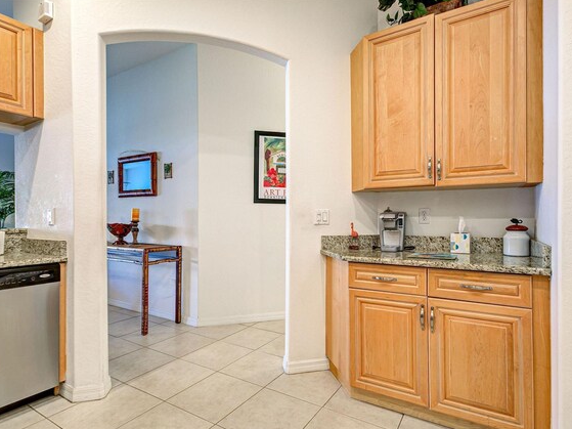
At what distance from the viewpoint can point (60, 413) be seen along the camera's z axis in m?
1.91

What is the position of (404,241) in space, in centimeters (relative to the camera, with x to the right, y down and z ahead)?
(90, 20, 238)

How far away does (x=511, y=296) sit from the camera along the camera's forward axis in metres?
1.52

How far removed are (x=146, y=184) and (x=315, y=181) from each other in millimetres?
2367

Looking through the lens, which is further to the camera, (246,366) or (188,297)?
(188,297)

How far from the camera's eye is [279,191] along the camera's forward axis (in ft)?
11.9

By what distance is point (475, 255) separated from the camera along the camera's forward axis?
1999 mm

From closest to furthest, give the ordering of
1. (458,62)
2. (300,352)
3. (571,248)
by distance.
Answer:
(571,248) → (458,62) → (300,352)

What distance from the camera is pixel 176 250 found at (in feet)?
11.3

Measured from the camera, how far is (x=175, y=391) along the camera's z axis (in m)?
2.12

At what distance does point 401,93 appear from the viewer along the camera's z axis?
207cm

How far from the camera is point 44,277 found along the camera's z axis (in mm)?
2017

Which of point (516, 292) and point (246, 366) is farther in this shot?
point (246, 366)

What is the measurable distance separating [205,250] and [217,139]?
1.18m

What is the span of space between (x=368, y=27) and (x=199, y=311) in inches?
121

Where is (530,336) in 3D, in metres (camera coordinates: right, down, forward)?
(1.17, 0.58, 1.47)

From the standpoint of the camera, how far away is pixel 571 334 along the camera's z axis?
1336mm

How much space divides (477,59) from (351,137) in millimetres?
936

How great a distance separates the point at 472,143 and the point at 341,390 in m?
1.77

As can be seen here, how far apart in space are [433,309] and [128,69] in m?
4.41

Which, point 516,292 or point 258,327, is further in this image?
point 258,327

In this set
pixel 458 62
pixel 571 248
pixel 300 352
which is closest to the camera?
pixel 571 248

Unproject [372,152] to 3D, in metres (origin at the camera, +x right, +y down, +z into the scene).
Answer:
(0.61, -0.43, 2.20)
